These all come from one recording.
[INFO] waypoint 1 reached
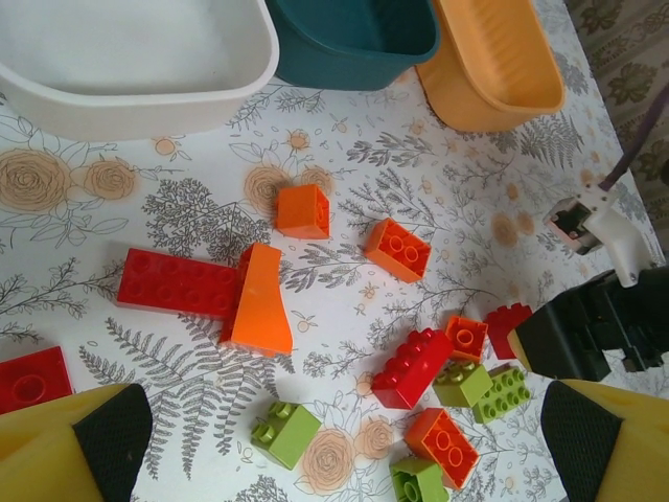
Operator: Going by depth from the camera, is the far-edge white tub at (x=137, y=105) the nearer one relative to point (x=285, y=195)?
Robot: yes
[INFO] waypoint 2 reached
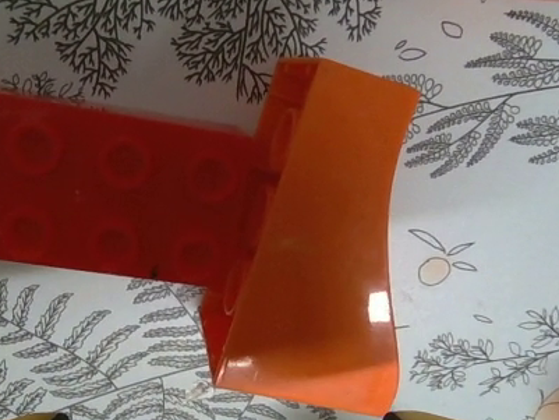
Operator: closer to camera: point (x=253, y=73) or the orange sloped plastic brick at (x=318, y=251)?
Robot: the orange sloped plastic brick at (x=318, y=251)
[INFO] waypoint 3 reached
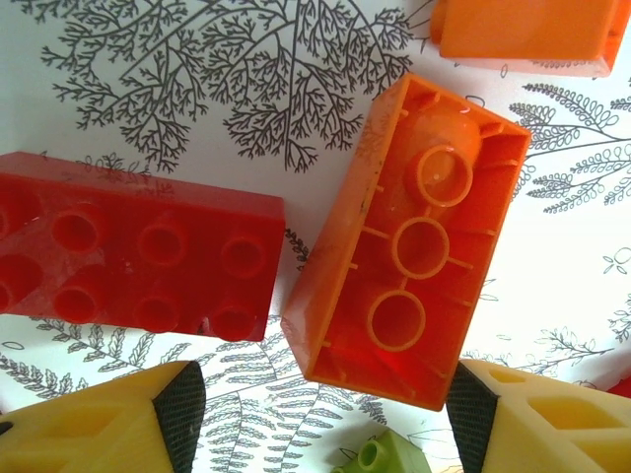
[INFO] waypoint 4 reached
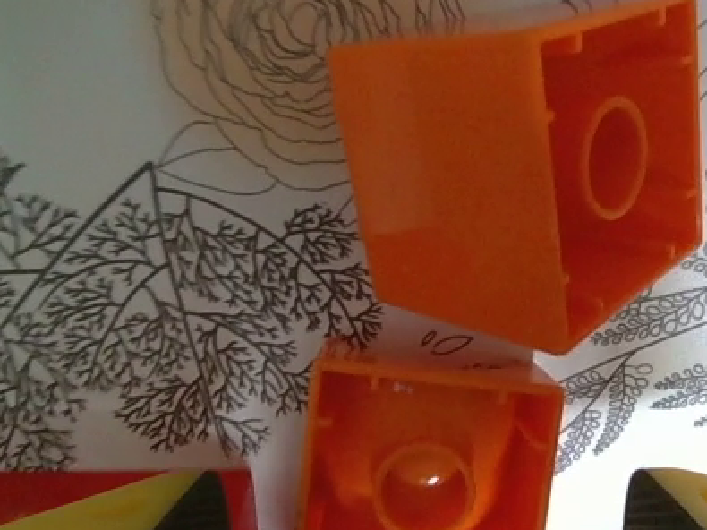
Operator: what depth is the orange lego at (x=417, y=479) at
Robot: about 3.6 in
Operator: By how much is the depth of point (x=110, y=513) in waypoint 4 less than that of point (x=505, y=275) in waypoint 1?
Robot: 13.0 in
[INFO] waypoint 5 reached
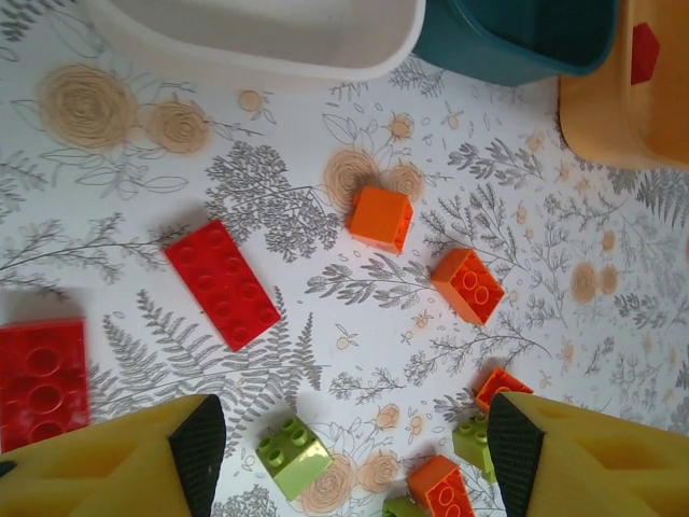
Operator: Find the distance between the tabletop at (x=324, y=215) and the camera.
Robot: about 10.3 in
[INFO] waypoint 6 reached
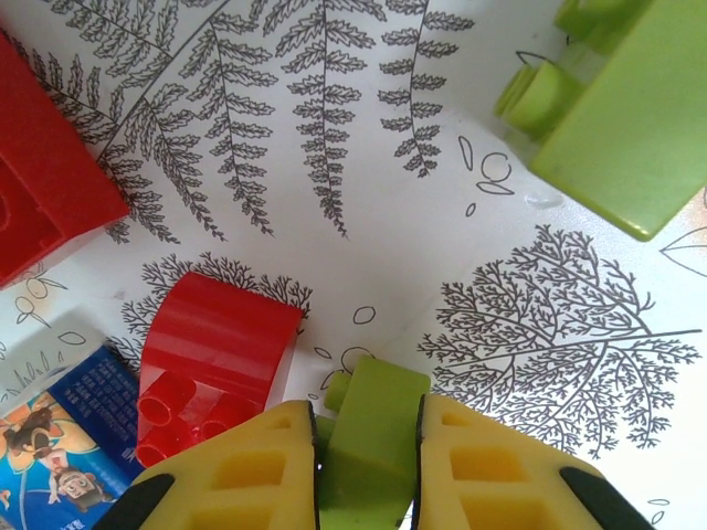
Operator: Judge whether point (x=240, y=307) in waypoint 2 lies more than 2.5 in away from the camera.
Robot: yes
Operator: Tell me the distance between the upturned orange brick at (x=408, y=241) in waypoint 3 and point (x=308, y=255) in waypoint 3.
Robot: about 1.2 in
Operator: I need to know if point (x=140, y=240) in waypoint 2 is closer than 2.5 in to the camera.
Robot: no
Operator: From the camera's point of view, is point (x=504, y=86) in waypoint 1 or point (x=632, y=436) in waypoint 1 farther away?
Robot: point (x=504, y=86) in waypoint 1
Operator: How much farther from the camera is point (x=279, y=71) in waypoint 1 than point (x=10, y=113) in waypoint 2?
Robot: 9.2 in
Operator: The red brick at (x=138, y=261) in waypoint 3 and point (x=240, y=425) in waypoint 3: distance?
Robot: about 2.8 in
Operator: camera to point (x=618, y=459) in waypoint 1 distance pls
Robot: about 2.7 in
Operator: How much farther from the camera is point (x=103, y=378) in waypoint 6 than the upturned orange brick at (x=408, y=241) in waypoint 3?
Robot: 1.3 in
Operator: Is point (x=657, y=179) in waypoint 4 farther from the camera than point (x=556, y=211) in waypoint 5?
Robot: no
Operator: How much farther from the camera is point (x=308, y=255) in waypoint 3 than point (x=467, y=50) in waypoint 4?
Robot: 1.7 in
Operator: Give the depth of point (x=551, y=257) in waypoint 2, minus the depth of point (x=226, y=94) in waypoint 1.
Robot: -3.3 in
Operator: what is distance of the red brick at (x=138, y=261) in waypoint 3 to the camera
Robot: about 3.2 in
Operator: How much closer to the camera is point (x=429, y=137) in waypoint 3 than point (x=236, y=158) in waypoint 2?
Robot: 0.9 in
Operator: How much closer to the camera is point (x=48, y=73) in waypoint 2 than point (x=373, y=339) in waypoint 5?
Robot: 6.7 in
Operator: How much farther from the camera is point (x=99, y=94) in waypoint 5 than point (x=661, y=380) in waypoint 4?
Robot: 3.9 in
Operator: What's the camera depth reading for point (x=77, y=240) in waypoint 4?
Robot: about 4.0 in
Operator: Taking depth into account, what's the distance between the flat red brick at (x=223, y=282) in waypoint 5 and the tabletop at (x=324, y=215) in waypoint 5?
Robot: about 3.1 in
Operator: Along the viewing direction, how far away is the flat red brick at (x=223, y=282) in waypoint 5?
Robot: about 8.4 in
